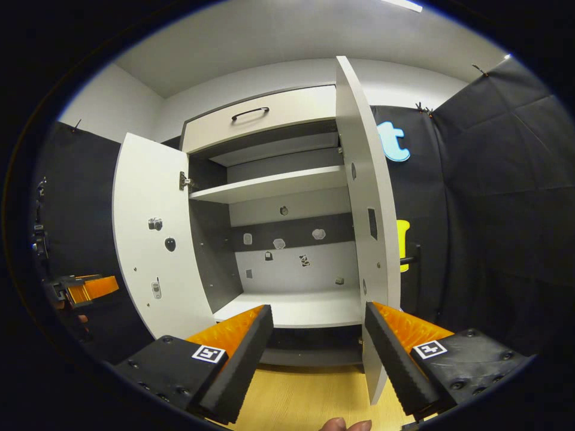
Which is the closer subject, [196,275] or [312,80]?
[196,275]

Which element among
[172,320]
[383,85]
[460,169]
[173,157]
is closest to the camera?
[172,320]

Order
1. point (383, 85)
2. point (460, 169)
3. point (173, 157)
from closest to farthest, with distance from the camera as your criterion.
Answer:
point (173, 157), point (460, 169), point (383, 85)

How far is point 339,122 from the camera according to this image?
325mm

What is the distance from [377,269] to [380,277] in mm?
13

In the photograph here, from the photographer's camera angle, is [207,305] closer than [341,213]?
Yes

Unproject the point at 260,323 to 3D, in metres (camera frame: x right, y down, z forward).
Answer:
(-0.022, 0.085, 0.113)

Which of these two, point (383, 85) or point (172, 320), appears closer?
point (172, 320)

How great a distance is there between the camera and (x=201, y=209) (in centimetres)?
51.3

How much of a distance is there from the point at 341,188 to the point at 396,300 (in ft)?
1.68

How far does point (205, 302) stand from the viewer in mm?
440

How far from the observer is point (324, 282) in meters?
0.61

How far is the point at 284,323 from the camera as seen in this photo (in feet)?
1.34

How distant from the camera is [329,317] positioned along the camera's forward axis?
1.350 ft

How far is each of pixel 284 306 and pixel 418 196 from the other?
2.361ft

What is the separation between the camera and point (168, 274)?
344 millimetres

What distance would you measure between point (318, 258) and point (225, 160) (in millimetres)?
478

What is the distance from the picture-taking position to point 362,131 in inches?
6.44

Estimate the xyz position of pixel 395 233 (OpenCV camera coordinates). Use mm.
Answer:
(88, 16, 139)

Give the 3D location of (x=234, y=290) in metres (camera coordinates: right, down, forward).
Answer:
(-0.194, 0.292, 0.610)

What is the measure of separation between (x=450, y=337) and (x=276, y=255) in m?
0.61

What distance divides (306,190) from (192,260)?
40.2 centimetres

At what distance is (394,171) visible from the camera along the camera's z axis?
0.70 metres
